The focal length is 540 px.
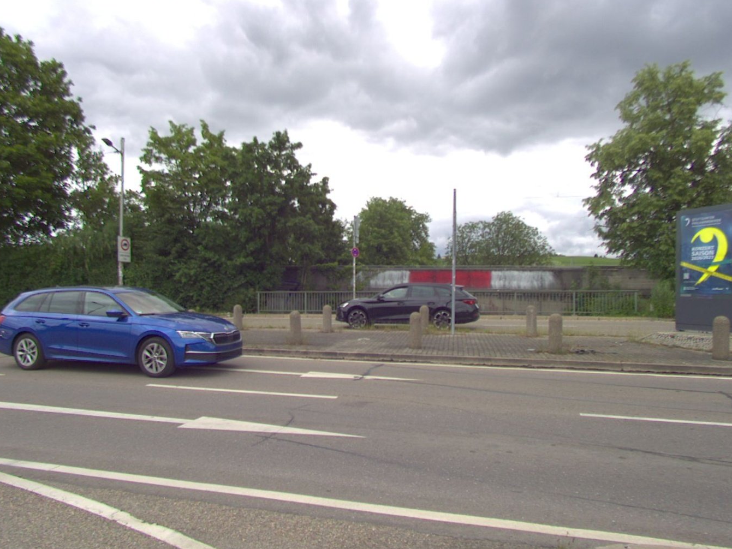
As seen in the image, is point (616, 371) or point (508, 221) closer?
point (616, 371)

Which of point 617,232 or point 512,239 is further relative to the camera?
point 512,239

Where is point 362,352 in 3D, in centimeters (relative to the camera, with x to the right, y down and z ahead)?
(-8, 151, 1078)

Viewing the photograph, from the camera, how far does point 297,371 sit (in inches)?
363

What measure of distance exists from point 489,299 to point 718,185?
12516 millimetres

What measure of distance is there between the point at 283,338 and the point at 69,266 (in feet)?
62.1

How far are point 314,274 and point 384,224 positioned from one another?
14.4 m

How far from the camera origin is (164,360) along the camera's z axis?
8.35 m

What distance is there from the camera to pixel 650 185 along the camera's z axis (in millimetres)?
23701

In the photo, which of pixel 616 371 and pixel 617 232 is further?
pixel 617 232

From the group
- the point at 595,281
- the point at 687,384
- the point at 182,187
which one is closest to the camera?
the point at 687,384

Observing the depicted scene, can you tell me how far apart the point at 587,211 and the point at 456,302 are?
12.9m

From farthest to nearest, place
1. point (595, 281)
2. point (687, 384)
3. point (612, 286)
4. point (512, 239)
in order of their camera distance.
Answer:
point (512, 239) > point (595, 281) > point (612, 286) > point (687, 384)

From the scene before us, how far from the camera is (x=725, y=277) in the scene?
11755 mm

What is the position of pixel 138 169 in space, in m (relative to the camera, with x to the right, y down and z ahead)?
(-11.07, -4.96, 26.04)

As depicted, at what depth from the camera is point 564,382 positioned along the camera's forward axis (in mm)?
8225

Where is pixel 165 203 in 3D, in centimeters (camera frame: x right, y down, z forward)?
(-980, -334, 2609)

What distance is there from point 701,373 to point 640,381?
1.36 metres

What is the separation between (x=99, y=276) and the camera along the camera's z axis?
26.5m

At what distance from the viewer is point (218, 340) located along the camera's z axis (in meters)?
9.18

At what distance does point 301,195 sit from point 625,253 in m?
16.0

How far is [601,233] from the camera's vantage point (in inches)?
1008

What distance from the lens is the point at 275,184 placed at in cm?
2459
